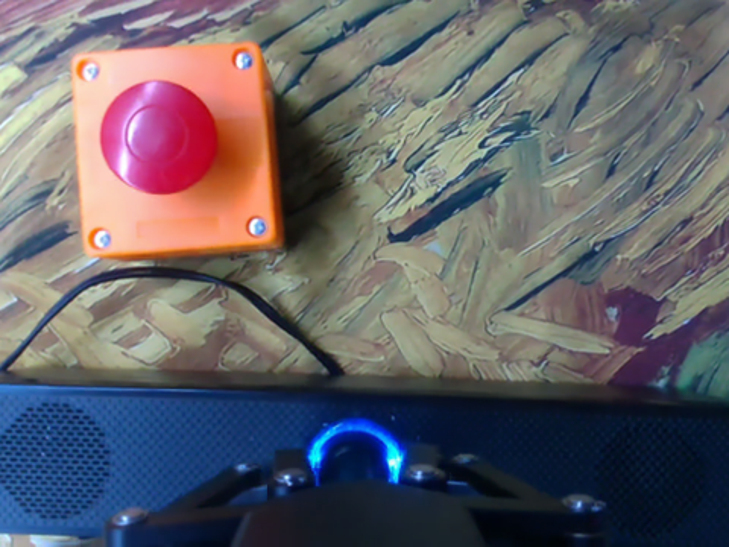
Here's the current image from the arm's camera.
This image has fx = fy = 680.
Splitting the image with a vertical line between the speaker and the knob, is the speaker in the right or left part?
Left
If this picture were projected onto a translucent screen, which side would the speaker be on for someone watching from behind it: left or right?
Right
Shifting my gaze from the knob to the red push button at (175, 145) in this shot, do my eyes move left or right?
Left
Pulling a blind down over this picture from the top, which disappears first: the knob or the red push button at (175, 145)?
The red push button
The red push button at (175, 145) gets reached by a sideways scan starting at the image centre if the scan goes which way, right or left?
Left
